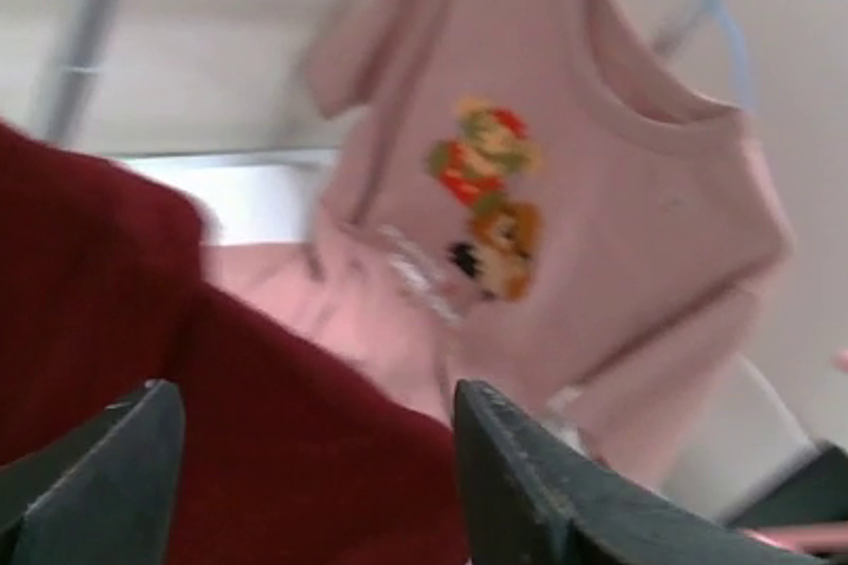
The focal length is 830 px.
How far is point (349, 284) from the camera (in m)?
0.790
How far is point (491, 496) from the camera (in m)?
0.113
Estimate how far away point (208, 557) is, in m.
0.227
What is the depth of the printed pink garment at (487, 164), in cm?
76.7
